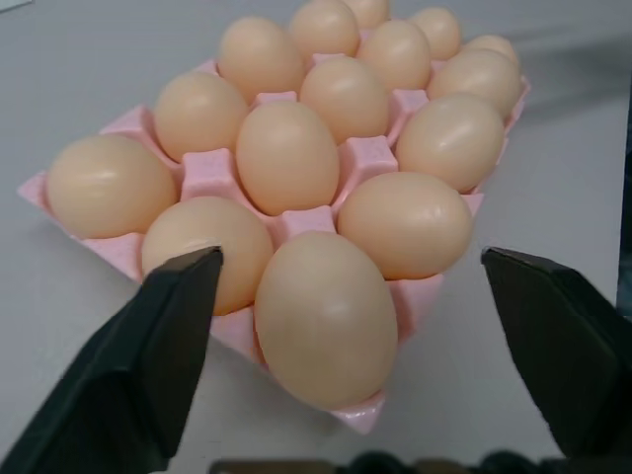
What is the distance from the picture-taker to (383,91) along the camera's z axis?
165mm

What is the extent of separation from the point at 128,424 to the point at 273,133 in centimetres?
9.7

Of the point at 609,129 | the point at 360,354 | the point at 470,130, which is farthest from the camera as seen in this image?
the point at 609,129

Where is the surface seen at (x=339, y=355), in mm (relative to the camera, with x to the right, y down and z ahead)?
(6, 28, 95)

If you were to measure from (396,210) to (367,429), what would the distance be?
6.4 centimetres

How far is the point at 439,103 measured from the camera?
5.99 inches

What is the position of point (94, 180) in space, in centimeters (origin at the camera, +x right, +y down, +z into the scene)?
(-6.7, -1.8, 11.7)

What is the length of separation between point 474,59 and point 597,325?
15.0cm

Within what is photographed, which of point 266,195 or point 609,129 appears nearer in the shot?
point 266,195

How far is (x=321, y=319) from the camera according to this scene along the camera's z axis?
0.314 ft

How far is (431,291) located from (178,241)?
0.078 meters

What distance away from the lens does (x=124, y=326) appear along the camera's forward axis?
0.065 meters

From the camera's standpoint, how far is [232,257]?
11.1 cm

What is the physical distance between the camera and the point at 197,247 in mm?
107

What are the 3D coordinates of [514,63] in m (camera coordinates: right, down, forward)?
(0.105, -0.093, 0.203)

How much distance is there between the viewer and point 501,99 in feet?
0.569

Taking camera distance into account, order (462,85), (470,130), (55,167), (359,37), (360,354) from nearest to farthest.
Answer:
(360,354), (55,167), (470,130), (462,85), (359,37)

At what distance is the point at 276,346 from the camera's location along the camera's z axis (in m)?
0.101

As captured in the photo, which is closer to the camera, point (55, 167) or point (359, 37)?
point (55, 167)

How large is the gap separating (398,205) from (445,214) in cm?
1.5

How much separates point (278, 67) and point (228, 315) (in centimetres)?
11.3

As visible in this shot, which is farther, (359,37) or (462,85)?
(359,37)

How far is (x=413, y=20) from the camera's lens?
216 mm
